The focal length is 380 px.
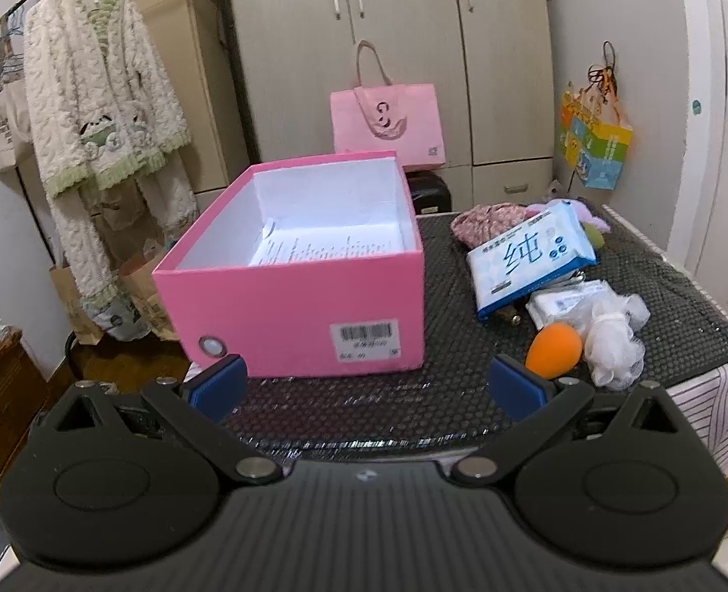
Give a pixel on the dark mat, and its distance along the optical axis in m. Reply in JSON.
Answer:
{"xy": [359, 413], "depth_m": 0.278}

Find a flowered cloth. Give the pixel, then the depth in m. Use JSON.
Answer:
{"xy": [480, 218], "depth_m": 0.436}

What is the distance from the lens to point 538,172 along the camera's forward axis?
1.276 meters

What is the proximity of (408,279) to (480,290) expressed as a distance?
0.433 feet

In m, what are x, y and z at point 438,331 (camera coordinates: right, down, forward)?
(0.069, 0.034, 0.348)

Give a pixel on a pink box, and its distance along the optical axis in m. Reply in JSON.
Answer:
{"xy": [303, 281], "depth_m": 0.259}

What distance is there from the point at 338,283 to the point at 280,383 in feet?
0.371

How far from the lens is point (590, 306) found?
282 mm

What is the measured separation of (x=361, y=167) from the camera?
490 mm

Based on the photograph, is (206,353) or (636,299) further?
(206,353)

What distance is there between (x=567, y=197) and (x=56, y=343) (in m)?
2.098

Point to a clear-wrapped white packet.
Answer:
(566, 302)

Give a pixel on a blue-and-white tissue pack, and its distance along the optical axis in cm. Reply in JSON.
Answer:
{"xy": [526, 259], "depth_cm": 33.3}

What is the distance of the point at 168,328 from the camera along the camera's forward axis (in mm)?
1148

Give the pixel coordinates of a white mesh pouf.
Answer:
(612, 342)

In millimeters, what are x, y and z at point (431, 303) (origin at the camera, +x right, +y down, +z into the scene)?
(70, 7, 385)

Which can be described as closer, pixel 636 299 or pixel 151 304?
pixel 636 299

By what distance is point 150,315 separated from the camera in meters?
1.118

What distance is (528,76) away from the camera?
1063mm

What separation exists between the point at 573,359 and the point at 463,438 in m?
0.103

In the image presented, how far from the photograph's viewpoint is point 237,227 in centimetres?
44.2

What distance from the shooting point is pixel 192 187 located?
1.274 m

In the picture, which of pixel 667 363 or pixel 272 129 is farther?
pixel 272 129
